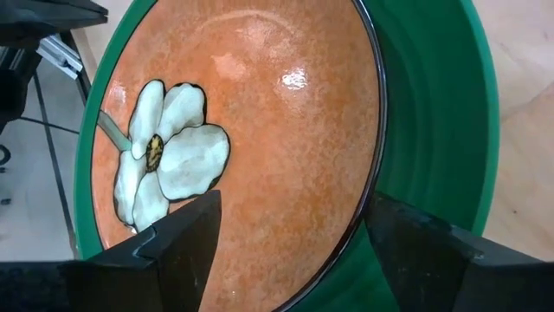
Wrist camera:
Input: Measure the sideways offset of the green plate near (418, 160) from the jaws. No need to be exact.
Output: right 2 inches
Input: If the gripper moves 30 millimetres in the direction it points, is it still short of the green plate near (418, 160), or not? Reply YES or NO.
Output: NO
